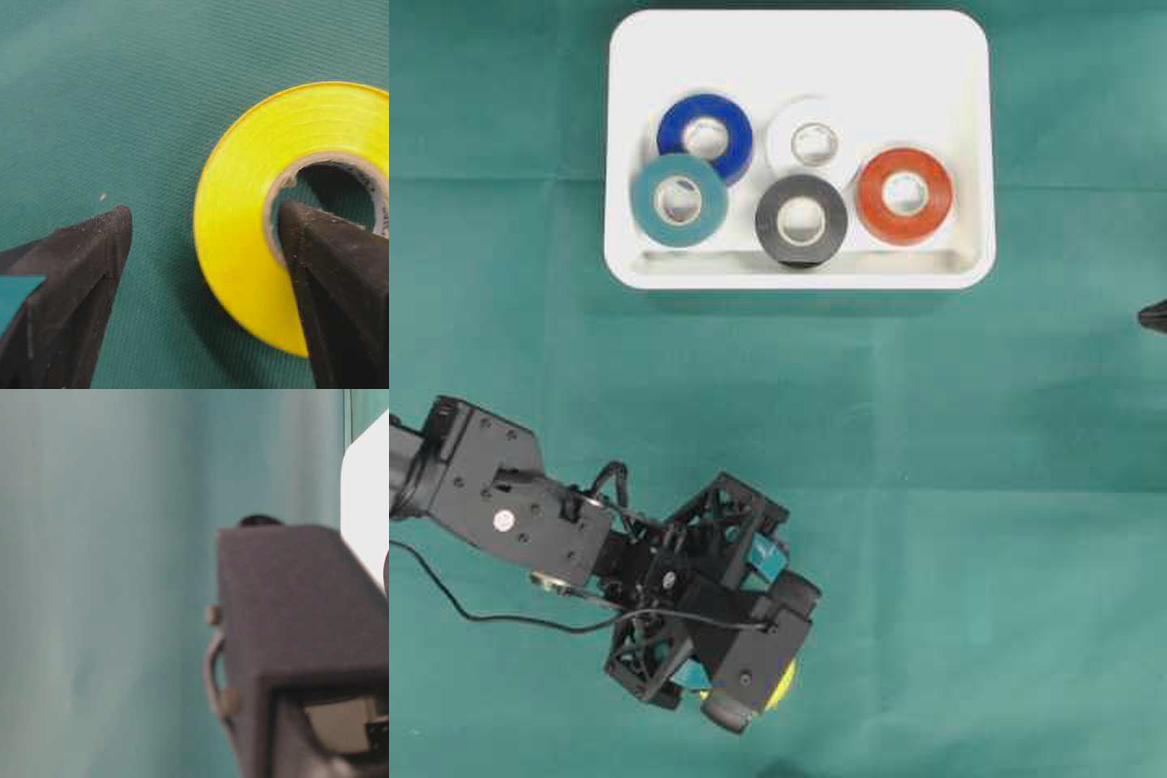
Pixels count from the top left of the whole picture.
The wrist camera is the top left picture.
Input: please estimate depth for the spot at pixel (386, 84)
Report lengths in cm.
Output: 17.0 centimeters
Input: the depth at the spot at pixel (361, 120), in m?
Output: 0.141 meters
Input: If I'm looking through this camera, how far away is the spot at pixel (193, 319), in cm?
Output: 17.2 centimeters
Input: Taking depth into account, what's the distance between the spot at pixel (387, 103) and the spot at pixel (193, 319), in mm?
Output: 81 millimeters
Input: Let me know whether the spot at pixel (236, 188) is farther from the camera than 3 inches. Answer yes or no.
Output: Yes
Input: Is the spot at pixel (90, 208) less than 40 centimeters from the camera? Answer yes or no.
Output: Yes
